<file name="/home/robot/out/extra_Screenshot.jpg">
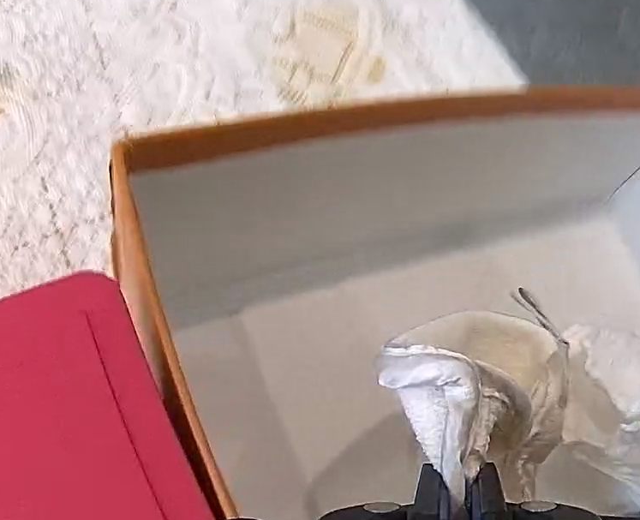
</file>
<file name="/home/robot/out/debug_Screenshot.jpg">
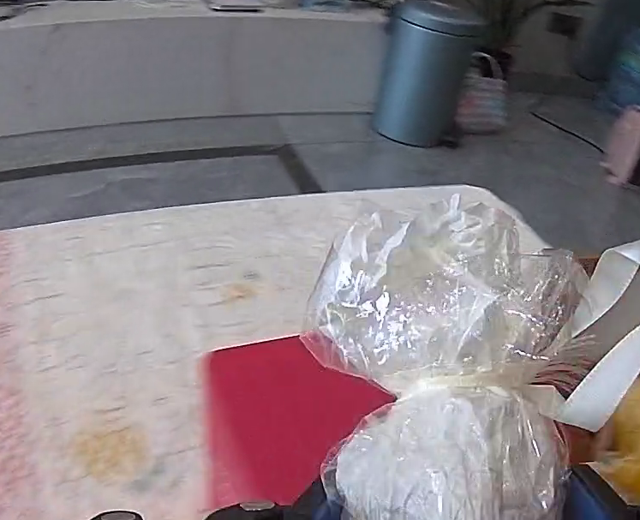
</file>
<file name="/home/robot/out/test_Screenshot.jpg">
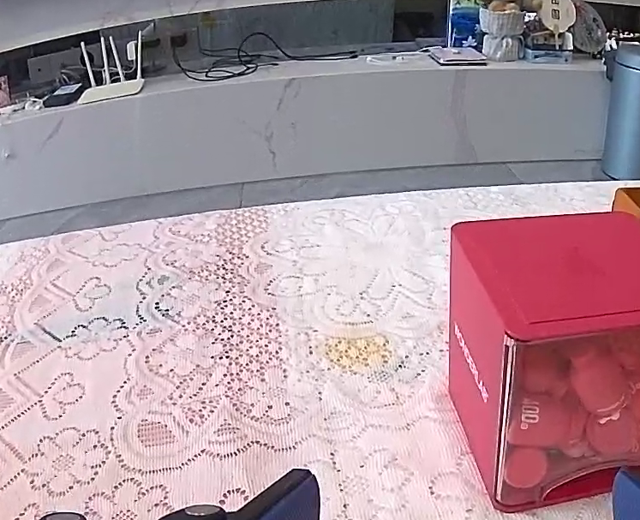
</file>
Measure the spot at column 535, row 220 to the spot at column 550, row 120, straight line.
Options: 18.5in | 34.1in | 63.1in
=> 63.1in
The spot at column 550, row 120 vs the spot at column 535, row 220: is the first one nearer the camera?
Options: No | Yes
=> No
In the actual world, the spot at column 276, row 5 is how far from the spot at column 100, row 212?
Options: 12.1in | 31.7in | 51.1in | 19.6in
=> 31.7in
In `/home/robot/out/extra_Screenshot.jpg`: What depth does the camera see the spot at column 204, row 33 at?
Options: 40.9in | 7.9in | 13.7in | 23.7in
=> 13.7in
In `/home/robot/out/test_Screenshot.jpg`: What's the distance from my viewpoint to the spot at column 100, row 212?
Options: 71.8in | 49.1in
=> 71.8in
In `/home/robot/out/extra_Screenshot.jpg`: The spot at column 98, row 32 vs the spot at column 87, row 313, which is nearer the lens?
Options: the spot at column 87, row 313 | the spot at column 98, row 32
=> the spot at column 87, row 313
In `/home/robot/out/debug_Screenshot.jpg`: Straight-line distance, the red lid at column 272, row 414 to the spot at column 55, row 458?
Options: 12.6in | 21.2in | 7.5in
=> 7.5in
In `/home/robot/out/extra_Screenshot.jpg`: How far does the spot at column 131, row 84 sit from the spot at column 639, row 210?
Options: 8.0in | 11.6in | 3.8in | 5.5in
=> 11.6in
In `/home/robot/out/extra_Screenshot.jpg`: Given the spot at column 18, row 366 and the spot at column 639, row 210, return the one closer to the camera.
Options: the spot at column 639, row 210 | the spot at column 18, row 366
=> the spot at column 18, row 366
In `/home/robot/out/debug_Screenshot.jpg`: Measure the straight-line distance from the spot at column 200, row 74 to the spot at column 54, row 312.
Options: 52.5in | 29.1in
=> 52.5in
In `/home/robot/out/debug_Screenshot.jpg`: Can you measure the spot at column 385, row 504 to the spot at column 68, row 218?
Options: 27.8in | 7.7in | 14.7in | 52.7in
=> 52.7in
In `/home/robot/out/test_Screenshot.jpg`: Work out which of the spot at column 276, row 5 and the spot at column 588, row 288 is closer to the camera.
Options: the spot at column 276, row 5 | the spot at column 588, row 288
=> the spot at column 588, row 288
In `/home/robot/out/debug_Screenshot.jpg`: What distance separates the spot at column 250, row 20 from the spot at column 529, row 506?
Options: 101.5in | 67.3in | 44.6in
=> 67.3in
